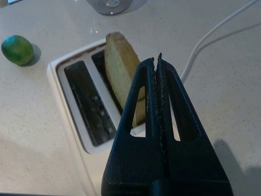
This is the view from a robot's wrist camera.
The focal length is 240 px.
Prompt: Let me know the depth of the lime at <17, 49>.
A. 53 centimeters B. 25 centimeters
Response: A. 53 centimeters

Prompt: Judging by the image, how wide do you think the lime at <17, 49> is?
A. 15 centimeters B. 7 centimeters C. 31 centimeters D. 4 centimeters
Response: B. 7 centimeters

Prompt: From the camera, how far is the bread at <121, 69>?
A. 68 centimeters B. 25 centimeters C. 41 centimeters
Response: B. 25 centimeters

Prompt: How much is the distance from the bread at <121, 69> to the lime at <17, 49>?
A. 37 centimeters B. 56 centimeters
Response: A. 37 centimeters

